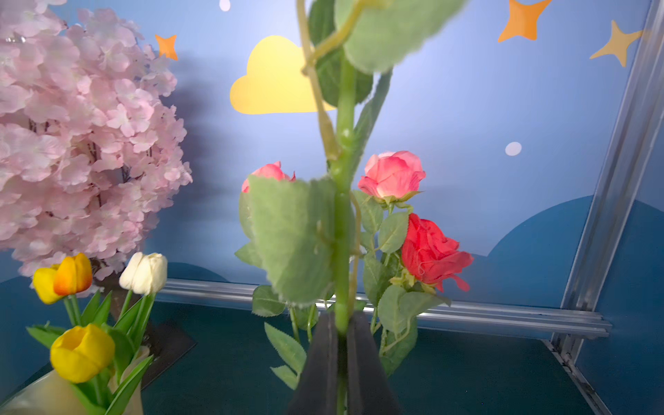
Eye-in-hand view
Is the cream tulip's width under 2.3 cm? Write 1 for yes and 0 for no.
0
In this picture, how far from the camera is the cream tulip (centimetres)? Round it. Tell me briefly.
Looks like 29 cm.
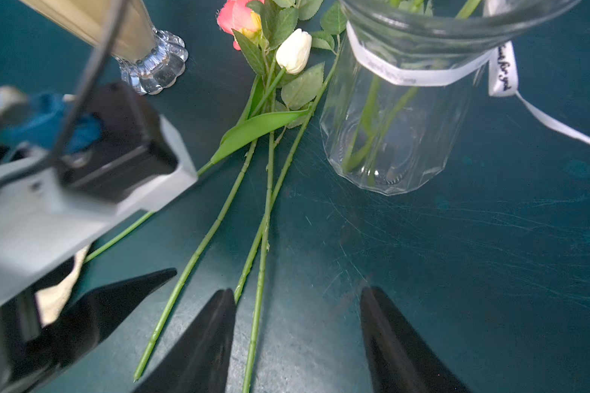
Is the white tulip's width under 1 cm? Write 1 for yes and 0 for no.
0
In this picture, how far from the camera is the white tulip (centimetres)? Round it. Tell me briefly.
Looks like 28 cm.
